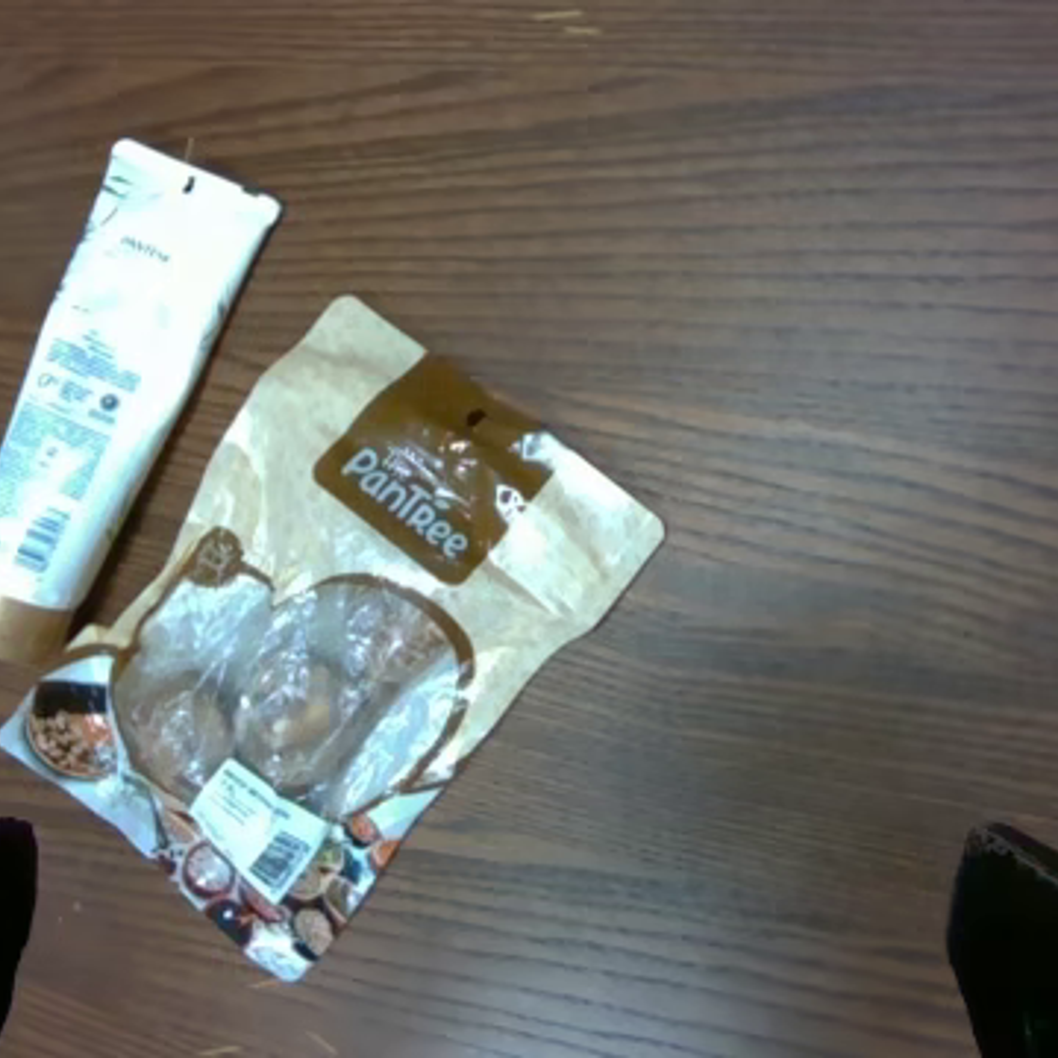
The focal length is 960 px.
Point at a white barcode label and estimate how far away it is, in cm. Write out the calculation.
Pixel: (268, 836)
Edges: (201, 796), (303, 865)
Apparent size = √((303 - 201)² + (865 - 796)²) = 123 px
Real size ≈ 4.8 cm
Depth = focal length · real size / apparent size = 960 · 4.8 / 123 = 37.5 cm
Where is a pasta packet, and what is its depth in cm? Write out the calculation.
Pixel: (412, 545)
Edges: (142, 848), (507, 406)
Apparent size = √((507 - 142)² + (848 - 406)²) = 573 px
Real size ≈ 22.8 cm
Depth = focal length · real size / apparent size = 960 · 22.8 / 573 = 38.2 cm
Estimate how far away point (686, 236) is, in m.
0.34
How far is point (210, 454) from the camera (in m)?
0.40
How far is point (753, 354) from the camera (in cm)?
33.6
